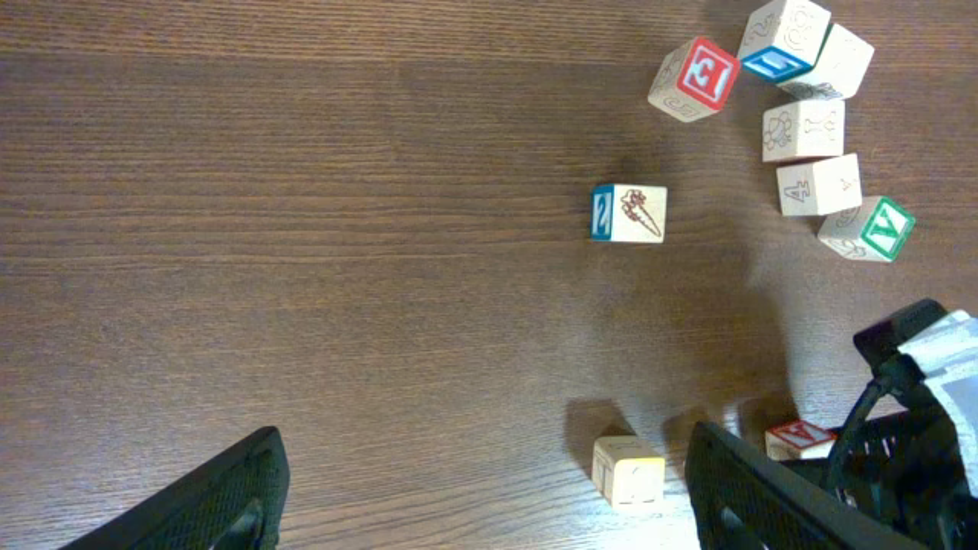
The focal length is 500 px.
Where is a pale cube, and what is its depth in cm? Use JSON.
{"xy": [819, 188], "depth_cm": 28.1}
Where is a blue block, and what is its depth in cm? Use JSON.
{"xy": [772, 63], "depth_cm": 28.1}
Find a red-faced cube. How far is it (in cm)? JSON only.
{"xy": [796, 440], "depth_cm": 30.8}
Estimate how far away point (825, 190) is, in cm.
28.2
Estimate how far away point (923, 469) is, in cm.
22.6
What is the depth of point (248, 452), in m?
0.08
